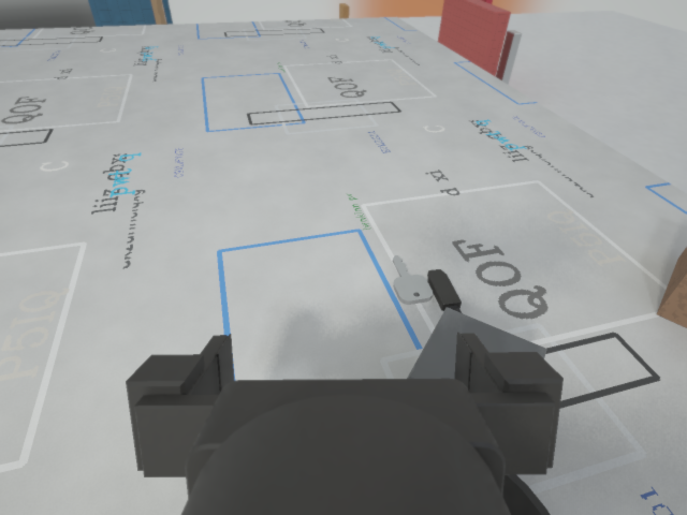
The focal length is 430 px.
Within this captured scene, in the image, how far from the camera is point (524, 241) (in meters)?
0.320

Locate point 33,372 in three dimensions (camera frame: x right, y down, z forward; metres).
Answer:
(-0.163, 0.061, 0.223)

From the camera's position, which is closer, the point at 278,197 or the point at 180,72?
the point at 278,197

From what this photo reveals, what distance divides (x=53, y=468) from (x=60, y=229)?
0.191m

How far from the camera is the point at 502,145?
0.445 m

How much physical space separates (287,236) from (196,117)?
9.69 inches

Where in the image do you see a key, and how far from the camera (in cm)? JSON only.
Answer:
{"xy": [410, 285], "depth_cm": 27.6}

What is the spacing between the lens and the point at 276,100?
52.3 cm

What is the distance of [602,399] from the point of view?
0.221 metres

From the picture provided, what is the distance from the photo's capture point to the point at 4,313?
0.831ft

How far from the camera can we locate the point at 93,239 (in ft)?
1.012

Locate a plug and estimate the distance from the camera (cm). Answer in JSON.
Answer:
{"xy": [443, 290], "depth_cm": 26.9}

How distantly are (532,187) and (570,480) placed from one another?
261 millimetres

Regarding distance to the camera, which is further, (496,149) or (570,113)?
(570,113)

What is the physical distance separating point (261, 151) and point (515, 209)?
0.794ft

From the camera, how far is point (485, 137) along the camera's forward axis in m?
0.457

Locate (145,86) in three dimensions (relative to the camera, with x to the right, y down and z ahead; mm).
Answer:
(-255, -220, 547)

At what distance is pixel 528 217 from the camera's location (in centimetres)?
34.5

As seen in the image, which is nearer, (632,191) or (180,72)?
(632,191)
